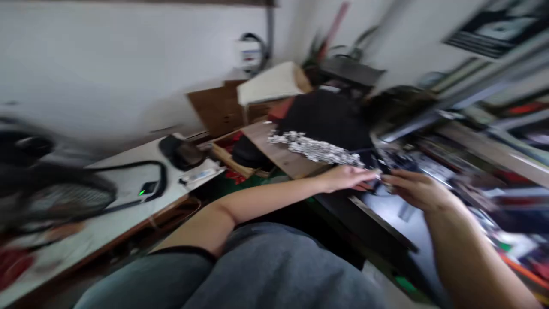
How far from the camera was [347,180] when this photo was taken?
265mm

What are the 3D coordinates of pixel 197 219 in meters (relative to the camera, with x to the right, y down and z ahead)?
(-0.141, 0.152, 0.228)

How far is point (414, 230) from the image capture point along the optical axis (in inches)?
12.22

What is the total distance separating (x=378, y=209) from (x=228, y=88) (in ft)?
3.548

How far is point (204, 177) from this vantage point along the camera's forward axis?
2.353 ft

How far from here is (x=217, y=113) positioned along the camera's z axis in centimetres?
96.9

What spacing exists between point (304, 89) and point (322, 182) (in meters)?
0.710

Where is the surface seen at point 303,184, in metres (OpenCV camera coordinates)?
(0.045, 0.082, 0.261)

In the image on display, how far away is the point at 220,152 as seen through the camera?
0.717 metres

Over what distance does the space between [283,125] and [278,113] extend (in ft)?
0.214

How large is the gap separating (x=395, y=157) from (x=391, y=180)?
0.210m

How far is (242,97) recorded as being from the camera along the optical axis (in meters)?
0.687

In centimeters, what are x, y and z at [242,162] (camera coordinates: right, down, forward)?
(-19.4, 6.4, 68.7)

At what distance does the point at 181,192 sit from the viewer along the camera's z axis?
672 millimetres

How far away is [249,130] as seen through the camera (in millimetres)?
419

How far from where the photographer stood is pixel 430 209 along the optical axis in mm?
243

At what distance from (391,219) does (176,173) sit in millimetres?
881
